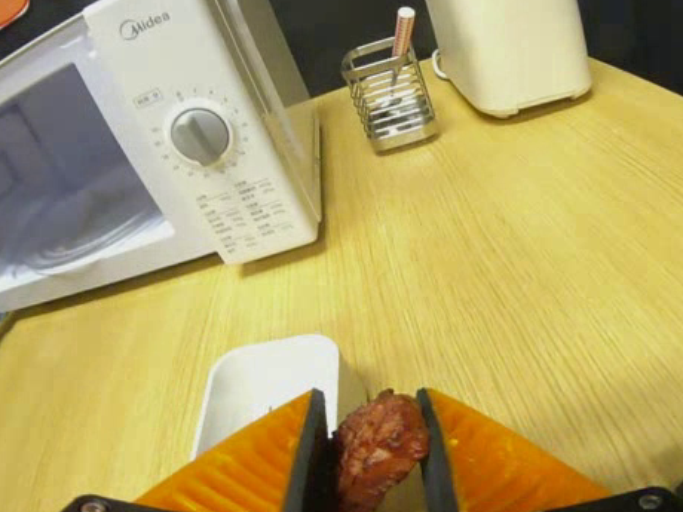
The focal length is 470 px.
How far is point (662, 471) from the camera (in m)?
0.128
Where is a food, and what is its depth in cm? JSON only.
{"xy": [385, 432], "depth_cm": 11.1}
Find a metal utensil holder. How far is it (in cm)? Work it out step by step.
Position in the image: (385, 79)
Endpoints: (356, 105), (425, 82)
Apparent size = sqrt((425 - 356)^2 + (105 - 82)^2) = 73 px
Real size: about 7.1 cm
Depth = focal length * real size / apparent size = 470 * 7.1 / 73 = 45.7 cm
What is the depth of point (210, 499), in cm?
7.9
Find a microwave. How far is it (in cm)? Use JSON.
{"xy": [115, 161], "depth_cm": 34.4}
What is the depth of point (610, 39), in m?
0.714
